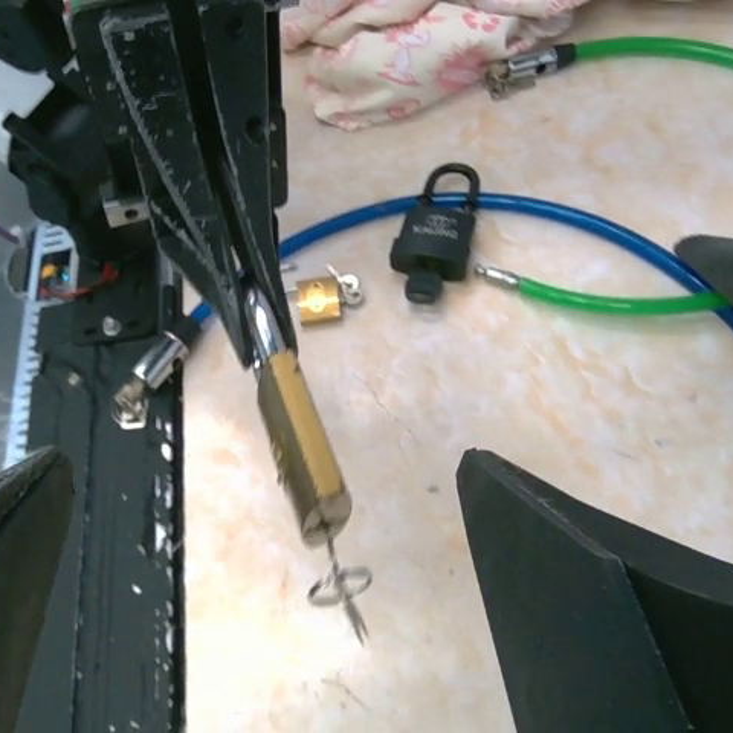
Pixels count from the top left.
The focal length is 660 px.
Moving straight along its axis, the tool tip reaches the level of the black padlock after 0.298 m.
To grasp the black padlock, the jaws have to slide right.
